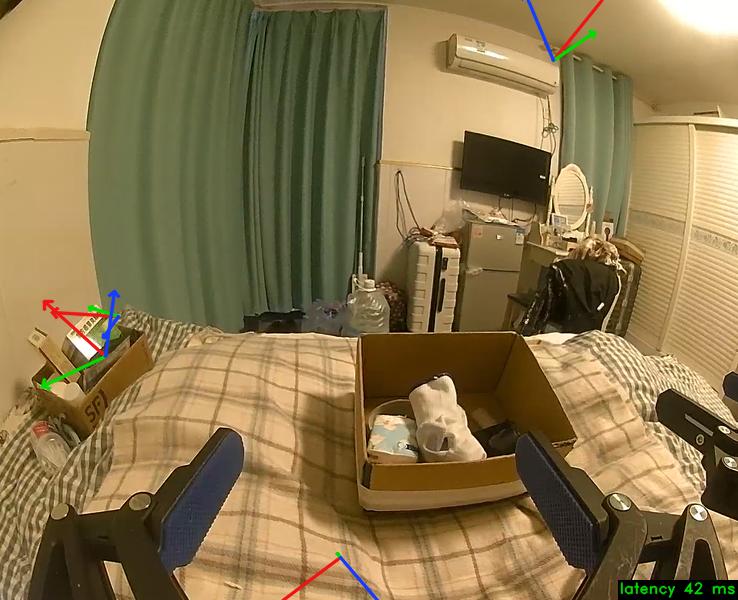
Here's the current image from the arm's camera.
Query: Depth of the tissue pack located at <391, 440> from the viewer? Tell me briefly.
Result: I'd estimate 313mm.
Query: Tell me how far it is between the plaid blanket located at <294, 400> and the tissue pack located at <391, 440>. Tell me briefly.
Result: approx 140mm
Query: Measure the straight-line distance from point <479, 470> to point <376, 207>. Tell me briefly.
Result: Best guess: 2176mm.
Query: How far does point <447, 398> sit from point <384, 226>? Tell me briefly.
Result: They're about 2067mm apart.
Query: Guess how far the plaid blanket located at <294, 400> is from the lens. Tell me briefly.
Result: That's 389mm.
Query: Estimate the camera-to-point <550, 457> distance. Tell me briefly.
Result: It's roughly 77mm from the lens.
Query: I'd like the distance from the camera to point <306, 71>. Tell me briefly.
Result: Roughly 1933mm.
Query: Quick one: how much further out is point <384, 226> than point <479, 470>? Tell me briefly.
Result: By about 2064mm.
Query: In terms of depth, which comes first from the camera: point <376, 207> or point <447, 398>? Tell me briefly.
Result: That would be point <447, 398>.
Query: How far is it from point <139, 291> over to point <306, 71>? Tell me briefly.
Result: 1920mm or so.
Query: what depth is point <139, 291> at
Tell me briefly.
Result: 935mm from the camera.
